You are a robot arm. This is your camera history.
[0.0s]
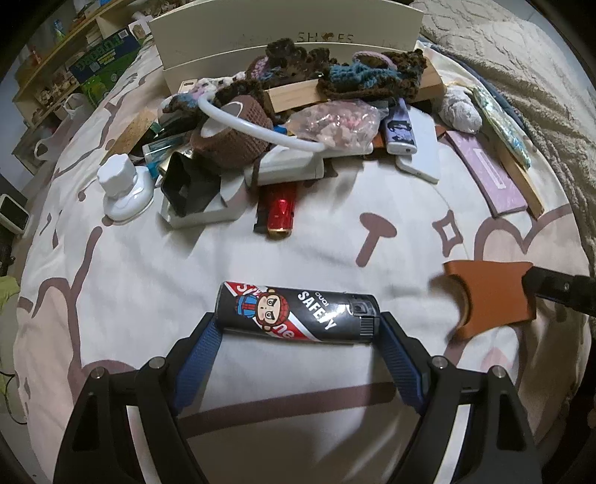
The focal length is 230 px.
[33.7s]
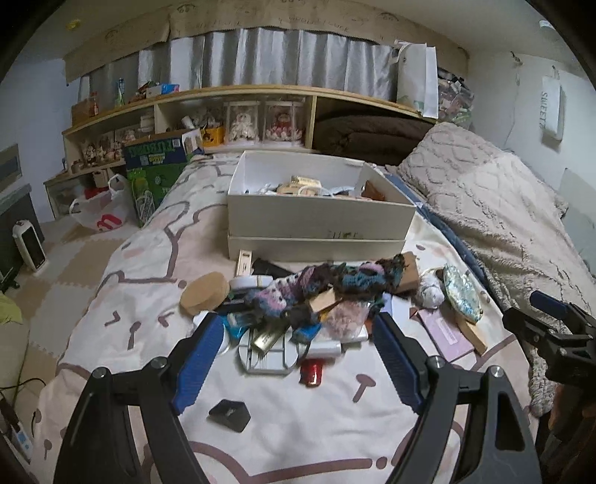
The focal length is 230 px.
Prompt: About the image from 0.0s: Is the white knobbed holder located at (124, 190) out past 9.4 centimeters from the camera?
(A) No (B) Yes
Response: B

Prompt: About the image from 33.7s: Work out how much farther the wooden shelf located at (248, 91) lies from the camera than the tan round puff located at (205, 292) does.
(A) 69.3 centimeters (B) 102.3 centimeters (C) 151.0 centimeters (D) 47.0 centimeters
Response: D

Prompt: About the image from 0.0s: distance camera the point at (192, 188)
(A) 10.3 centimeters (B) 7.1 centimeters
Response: A

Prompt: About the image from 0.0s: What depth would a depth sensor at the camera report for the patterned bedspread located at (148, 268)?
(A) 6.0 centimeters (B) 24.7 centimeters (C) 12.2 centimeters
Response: C

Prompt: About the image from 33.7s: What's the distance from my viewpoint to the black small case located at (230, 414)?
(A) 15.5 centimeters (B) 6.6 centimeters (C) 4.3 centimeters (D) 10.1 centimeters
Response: A

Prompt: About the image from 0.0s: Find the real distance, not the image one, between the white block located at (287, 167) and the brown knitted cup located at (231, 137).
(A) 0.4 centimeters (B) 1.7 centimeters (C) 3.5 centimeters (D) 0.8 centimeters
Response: C

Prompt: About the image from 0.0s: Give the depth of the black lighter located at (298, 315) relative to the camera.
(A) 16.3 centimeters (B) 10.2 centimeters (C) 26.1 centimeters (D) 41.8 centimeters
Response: B

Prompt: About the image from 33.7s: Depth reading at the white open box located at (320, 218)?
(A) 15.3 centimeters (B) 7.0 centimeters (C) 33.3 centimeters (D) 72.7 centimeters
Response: C

